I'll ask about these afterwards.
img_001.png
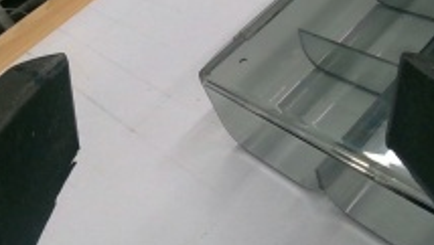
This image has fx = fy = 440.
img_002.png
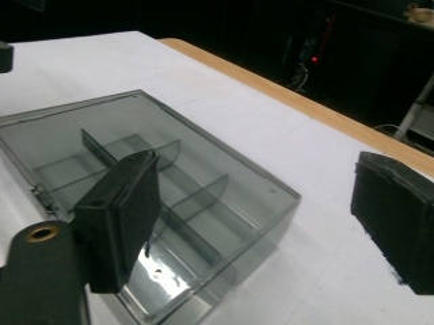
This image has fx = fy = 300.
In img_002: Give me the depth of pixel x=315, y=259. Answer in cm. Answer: 21.4
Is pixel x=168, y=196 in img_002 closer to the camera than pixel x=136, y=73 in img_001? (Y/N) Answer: Y
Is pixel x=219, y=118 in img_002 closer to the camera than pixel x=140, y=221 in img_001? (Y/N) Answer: N
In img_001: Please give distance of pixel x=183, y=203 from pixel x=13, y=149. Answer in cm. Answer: 13.8
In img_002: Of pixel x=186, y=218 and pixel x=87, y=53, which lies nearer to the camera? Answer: pixel x=186, y=218
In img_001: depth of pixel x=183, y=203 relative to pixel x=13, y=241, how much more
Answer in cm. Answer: 13.2
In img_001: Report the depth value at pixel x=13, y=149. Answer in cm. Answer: 7.7
